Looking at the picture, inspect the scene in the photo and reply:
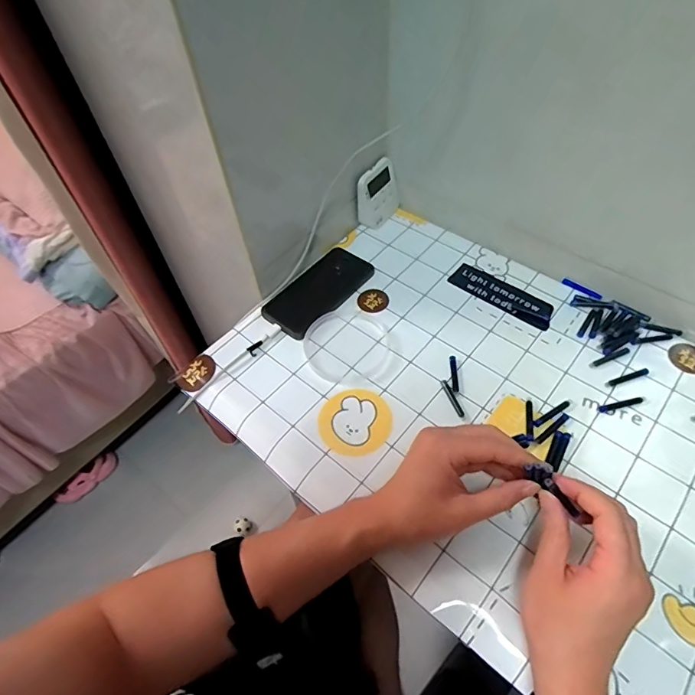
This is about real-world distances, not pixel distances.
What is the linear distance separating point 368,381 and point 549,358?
0.213 m

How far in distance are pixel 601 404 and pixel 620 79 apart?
322 millimetres

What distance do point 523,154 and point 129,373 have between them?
36.98 inches

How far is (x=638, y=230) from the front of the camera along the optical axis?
0.511 meters

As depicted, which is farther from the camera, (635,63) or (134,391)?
(134,391)

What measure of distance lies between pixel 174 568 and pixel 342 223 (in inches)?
18.96

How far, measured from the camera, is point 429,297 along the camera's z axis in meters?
0.598

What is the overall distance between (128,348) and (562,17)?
0.975m

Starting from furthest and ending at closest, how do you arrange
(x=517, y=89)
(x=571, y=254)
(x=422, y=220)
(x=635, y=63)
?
(x=422, y=220) > (x=571, y=254) > (x=517, y=89) > (x=635, y=63)

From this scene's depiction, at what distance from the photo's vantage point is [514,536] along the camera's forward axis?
0.420m

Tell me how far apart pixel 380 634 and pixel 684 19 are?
86.6cm

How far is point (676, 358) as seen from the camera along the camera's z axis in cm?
52.0

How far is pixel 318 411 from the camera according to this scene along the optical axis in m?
0.506

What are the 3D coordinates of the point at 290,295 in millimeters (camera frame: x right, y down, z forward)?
(-74, -68, 596)

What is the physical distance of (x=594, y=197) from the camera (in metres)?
0.511

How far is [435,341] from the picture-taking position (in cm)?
55.2

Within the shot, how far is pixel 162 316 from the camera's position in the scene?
108.5 centimetres

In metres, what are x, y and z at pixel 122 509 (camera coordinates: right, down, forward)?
(-0.693, 0.499, 1.413)

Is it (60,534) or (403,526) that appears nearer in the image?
(403,526)

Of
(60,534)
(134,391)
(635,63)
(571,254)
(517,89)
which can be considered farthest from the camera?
(60,534)

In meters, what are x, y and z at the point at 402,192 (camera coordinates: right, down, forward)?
(0.084, -0.234, 0.693)

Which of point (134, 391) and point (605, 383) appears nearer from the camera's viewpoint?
point (605, 383)

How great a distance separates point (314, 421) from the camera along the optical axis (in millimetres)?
498
